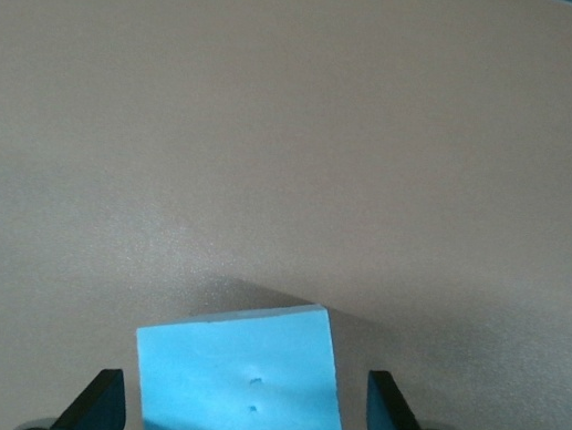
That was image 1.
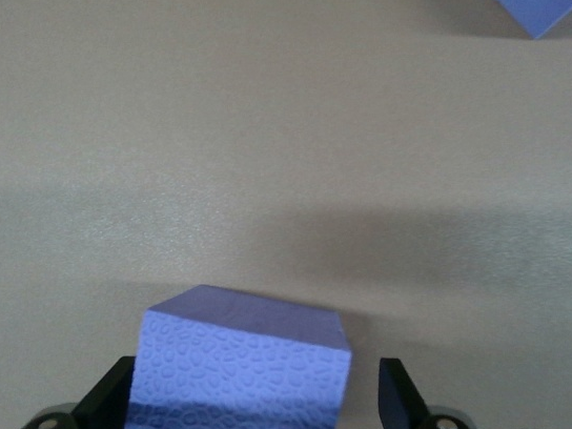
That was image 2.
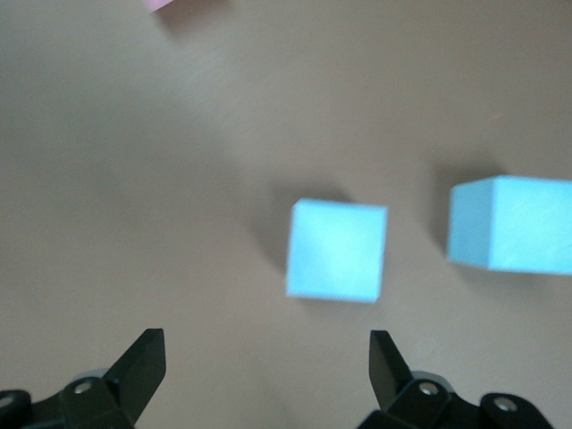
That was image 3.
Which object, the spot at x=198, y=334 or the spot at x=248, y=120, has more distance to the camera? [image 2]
The spot at x=248, y=120.
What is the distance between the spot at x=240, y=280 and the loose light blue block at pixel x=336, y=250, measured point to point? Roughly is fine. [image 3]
10 centimeters.
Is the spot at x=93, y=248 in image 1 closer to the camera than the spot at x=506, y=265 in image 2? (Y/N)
N.
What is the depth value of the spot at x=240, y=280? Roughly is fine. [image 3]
28 centimeters.
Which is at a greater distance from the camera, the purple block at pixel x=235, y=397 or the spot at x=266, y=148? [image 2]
The spot at x=266, y=148.
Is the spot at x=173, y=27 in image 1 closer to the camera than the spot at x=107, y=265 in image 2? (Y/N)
N.
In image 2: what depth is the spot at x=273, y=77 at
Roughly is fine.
18 centimeters.
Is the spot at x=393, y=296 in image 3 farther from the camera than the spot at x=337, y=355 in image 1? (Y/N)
Y.
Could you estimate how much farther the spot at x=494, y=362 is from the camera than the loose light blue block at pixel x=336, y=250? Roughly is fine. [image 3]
6 centimeters.
